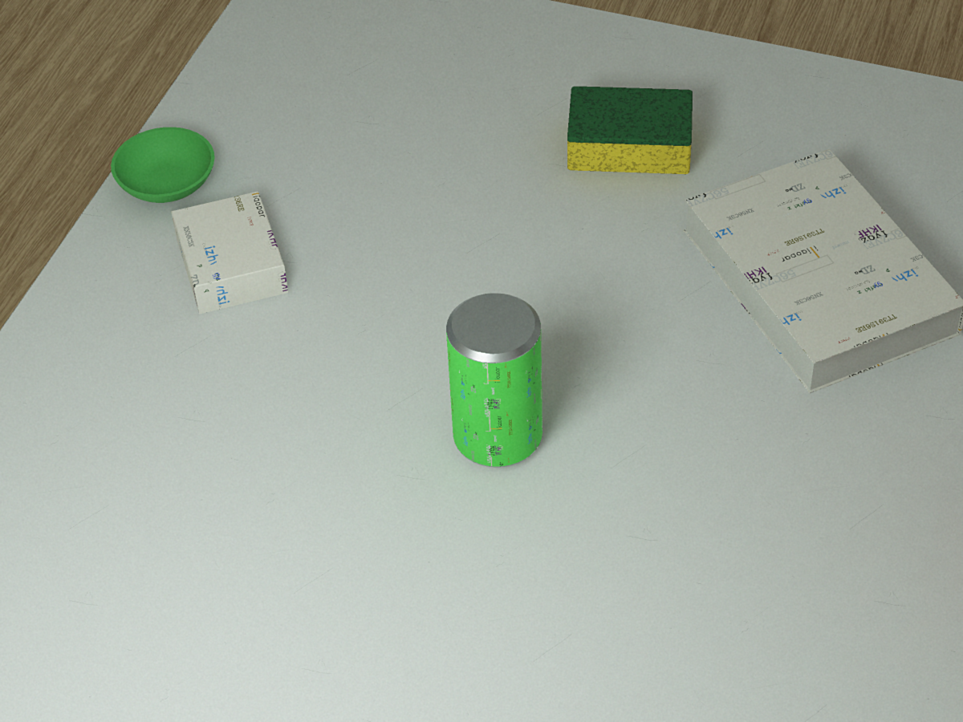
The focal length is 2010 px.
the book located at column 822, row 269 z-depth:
1.5 m
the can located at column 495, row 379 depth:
1.4 m
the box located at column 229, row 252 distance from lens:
1.6 m
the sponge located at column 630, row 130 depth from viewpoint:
1.7 m
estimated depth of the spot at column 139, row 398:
1.5 m
